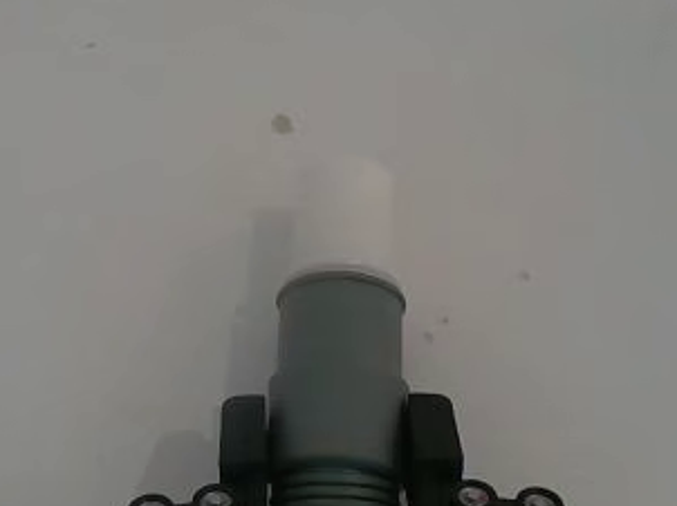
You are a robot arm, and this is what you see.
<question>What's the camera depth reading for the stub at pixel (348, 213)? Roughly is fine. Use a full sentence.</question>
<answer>The photo places the stub at pixel (348, 213) at a depth of 18 cm.</answer>
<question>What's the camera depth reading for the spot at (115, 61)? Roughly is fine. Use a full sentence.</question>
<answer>The photo places the spot at (115, 61) at a depth of 24 cm.</answer>
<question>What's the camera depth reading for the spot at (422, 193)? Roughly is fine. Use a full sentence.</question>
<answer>The photo places the spot at (422, 193) at a depth of 21 cm.</answer>
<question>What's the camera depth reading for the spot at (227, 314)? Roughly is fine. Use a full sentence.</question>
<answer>The photo places the spot at (227, 314) at a depth of 20 cm.</answer>
